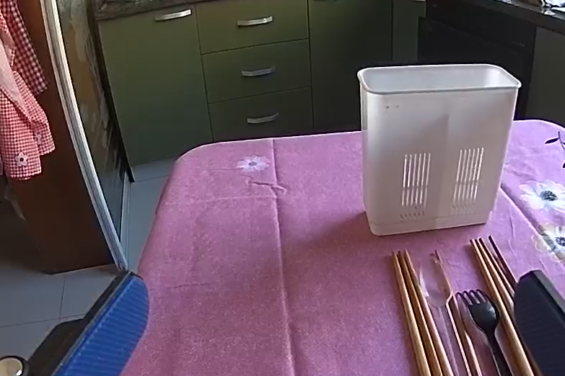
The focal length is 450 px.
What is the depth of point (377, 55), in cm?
200.7
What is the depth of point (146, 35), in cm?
160.2
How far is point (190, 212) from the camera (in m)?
0.483
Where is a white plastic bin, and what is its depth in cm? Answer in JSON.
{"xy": [436, 125], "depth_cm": 37.6}
